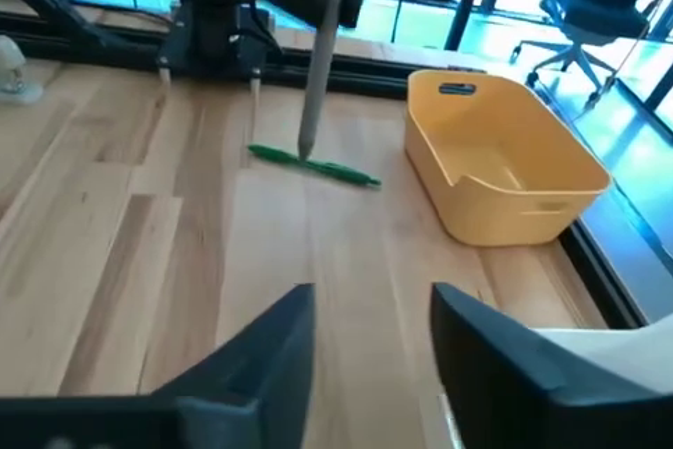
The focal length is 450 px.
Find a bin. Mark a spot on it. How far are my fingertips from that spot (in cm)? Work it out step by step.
Where the fingertips would meet: pixel (379, 301), depth: about 10.9 cm
Bin: pixel (512, 174), depth: about 50.5 cm
Ahead = object depth - fingertip depth = 50.5 - 10.9 = 39.6 cm
Right of the fingertips: about 18.7 cm
Down from the fingertips: about -7.3 cm
Straight-line distance = sqrt(ahead^2 + right^2 + down^2) = sqrt(39.6^2 + 18.7^2 + (-7.3)^2) = 44.4 cm
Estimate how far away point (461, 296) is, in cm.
9.6
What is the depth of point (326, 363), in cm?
31.1
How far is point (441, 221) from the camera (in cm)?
43.7
